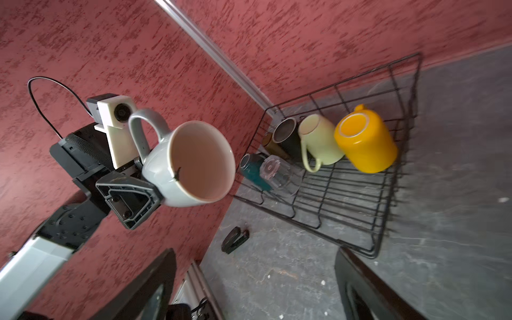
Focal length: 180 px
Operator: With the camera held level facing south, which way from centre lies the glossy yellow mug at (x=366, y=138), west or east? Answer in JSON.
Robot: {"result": "west"}
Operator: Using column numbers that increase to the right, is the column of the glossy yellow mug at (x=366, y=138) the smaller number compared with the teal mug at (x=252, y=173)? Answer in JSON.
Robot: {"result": "no"}
